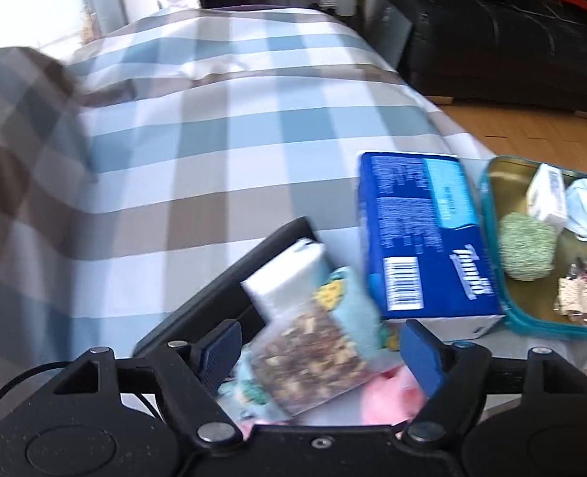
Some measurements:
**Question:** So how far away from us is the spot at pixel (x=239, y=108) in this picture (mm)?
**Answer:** 435

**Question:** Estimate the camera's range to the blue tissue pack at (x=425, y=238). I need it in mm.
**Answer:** 248

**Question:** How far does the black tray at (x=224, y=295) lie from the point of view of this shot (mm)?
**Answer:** 239

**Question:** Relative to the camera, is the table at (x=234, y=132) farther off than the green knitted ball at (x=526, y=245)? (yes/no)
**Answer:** yes

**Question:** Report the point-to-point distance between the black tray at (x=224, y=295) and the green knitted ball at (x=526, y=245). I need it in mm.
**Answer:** 250

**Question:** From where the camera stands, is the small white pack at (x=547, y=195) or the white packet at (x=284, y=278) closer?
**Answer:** white packet

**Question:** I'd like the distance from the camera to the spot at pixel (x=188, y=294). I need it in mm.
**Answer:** 300

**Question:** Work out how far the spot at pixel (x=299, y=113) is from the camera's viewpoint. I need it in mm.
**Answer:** 427

